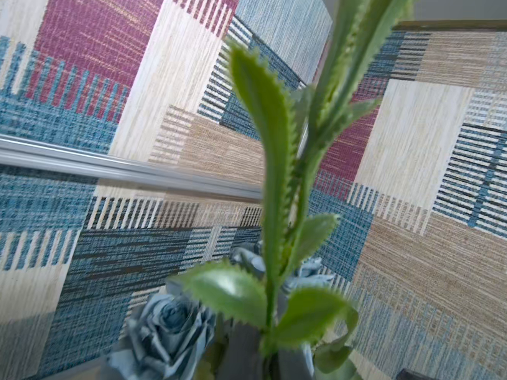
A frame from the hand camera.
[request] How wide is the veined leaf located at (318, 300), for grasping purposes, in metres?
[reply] 0.012 m
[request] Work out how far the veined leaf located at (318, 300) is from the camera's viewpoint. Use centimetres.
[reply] 6.7 cm
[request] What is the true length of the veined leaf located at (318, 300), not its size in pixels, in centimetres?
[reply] 1.9 cm
